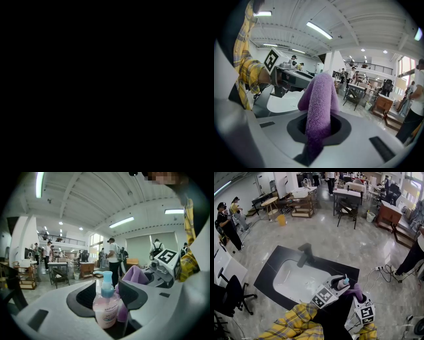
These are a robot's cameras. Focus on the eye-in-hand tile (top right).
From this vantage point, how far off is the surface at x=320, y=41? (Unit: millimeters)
~2496 mm
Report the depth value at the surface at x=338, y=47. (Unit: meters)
~2.552 m
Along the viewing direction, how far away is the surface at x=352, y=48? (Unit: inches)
~77.4 in
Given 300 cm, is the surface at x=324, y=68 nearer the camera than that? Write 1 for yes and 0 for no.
0
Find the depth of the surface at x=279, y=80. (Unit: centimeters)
~12.1 cm
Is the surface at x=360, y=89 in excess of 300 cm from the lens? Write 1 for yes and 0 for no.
0
